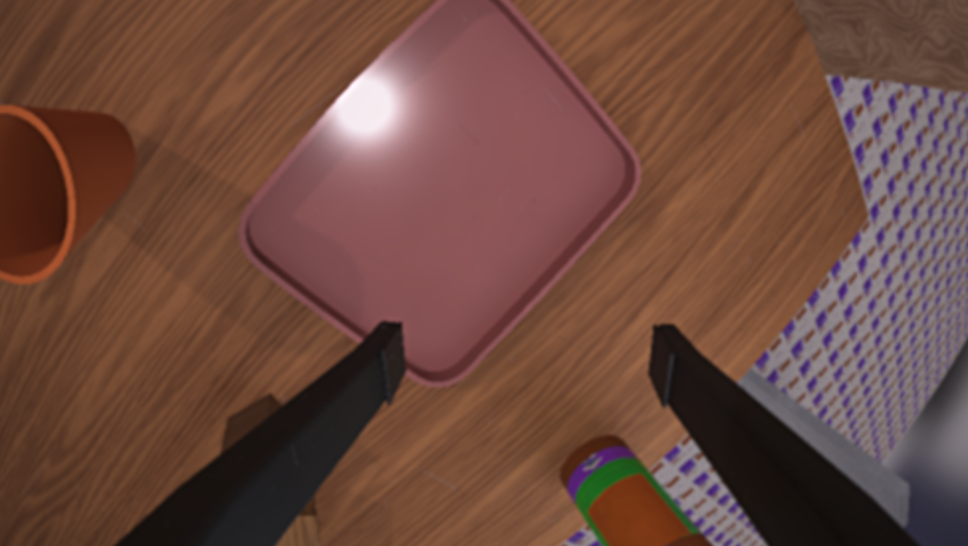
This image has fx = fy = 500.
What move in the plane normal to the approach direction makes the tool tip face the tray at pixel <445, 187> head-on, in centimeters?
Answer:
Move 4.3 cm to the left and 2.4 cm up.
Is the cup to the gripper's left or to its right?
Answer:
Pretty sure it's left.
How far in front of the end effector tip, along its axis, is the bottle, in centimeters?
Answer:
Close to 9.2 cm.
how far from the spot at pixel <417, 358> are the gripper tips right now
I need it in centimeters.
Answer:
About 16.7 cm straight-line.
